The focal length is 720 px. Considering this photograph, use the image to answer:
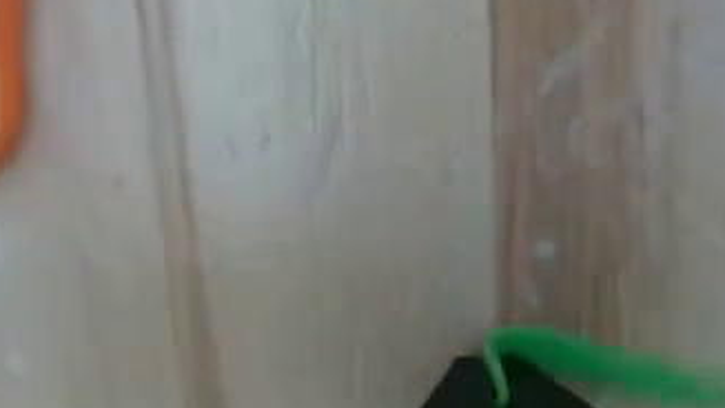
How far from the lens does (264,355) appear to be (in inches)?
3.98

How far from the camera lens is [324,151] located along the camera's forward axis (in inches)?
3.76

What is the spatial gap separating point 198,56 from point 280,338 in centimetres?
3.9

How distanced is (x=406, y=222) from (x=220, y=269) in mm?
26

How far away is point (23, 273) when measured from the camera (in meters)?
0.10

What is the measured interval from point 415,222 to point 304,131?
19 millimetres

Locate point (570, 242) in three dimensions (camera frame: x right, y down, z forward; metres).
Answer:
(0.029, 0.005, 0.099)

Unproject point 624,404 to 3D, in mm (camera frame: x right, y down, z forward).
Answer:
(40, 30, 104)

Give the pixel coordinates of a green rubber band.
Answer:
[613, 369]

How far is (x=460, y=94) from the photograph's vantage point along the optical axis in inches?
3.72

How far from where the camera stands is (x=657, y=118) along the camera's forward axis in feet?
0.31

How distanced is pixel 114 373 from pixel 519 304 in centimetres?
5.8

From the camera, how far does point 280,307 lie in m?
0.10

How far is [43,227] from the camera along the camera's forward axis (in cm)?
9.7

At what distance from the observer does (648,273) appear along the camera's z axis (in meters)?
0.10
